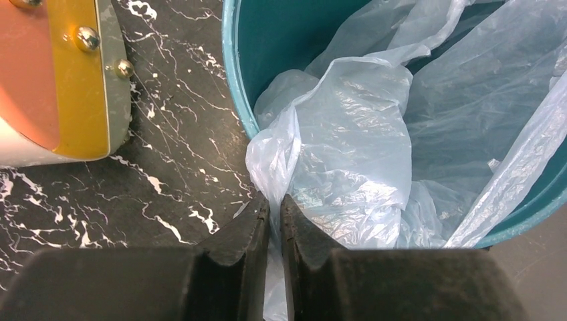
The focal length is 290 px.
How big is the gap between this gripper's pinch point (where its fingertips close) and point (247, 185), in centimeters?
27.8

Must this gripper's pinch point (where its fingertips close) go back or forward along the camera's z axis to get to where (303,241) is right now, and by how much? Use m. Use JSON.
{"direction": "back", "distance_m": 0.066}

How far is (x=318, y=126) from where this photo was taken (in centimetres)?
18.0

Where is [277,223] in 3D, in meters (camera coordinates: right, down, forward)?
(0.000, 0.027, 0.131)

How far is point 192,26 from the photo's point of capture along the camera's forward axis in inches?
16.57

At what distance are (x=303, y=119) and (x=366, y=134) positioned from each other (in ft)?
0.142

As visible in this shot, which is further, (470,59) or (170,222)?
(170,222)

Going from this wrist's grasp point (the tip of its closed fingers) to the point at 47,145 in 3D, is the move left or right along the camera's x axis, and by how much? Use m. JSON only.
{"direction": "left", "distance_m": 0.180}

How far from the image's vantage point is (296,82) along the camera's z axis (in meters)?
0.330

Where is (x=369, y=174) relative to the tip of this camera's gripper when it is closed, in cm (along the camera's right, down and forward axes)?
(5.5, -1.1, 1.9)

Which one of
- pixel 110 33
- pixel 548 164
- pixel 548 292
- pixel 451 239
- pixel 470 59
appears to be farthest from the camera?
pixel 548 292

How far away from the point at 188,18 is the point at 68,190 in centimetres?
29.9

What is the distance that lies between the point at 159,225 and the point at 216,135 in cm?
15.2

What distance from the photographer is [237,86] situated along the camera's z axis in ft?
0.495

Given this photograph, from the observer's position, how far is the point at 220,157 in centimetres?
42.1

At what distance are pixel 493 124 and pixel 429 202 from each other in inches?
3.08

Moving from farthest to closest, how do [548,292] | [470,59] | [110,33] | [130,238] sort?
[548,292]
[130,238]
[110,33]
[470,59]

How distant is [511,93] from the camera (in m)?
0.200

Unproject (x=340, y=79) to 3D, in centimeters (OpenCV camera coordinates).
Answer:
(4.2, -5.7, 19.6)

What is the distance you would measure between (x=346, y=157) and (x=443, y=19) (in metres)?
0.130

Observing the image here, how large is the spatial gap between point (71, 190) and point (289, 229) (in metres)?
0.420

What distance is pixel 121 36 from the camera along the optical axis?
1.225 feet

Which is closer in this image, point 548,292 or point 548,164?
point 548,164

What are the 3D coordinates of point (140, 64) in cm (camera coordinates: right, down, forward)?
(-19.8, -14.2, 41.2)

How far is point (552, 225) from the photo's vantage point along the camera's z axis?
470 mm

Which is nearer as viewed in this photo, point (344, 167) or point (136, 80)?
point (344, 167)

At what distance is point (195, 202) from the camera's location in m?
0.415
